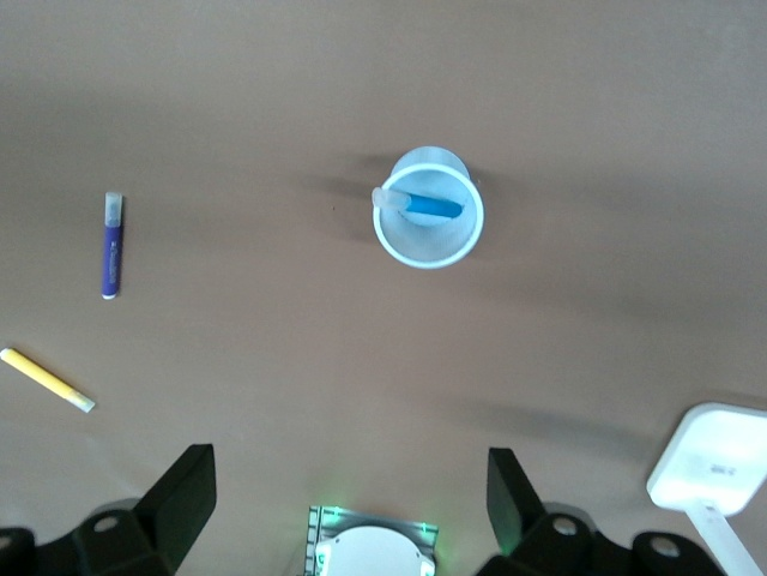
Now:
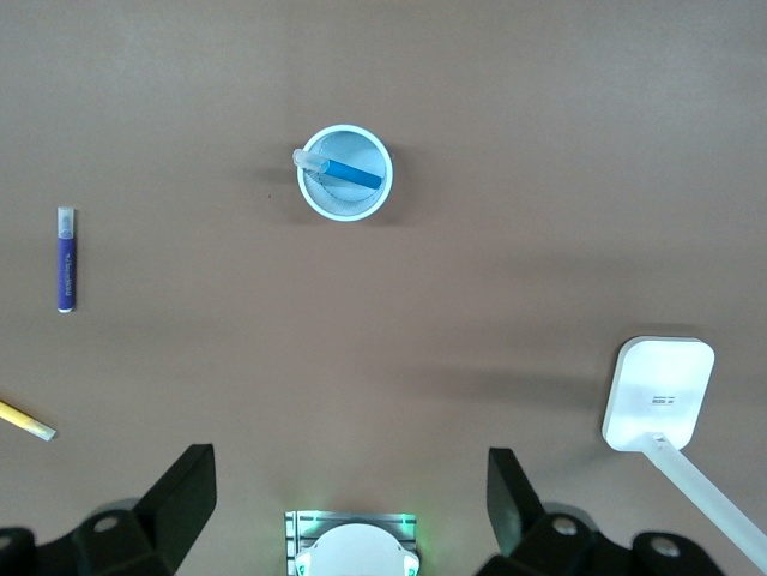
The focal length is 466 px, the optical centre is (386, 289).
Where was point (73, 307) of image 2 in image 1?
[116, 295]
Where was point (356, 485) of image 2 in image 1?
[384, 493]
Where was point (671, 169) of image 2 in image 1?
out of view
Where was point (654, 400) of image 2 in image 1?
[713, 468]
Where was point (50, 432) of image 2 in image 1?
[90, 404]
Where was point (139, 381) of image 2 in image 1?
[179, 371]
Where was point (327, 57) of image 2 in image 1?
[421, 61]
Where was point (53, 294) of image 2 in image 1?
[97, 279]
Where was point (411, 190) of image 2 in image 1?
[492, 222]
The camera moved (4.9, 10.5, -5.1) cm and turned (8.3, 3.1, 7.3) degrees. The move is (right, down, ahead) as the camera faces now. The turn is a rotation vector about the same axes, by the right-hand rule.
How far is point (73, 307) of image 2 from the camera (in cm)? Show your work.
Same point in image 1: (116, 295)
Lens distortion: small
With the camera's turn undone = (116, 295) rotated by (-8.3, -3.1, -7.3) degrees = (83, 402)
Disparity in y = 402 − 307 = 95 px
Pixels from centre = 402 − 289 = 113 px
Depth = (focal length × move down − pixels from centre × move ahead) / disparity = (466 × 10.5 − 113 × (-5.1)) / 95 = (4893 − (-576.3)) / 95 = 5469.3 / 95 = 57.6 cm
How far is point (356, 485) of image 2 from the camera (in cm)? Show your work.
Same point in image 1: (384, 493)
Lens distortion: small
With the camera's turn undone = (384, 493) rotated by (-8.3, -3.1, -7.3) degrees = (390, 580)
Disparity in y = 580 − 485 = 95 px
Pixels from centre = 580 − 289 = 291 px
Depth = (focal length × move down − pixels from centre × move ahead) / disparity = (466 × 10.5 − 291 × (-5.1)) / 95 = (4893 − (-1484.1)) / 95 = 6377.1 / 95 = 67.1 cm
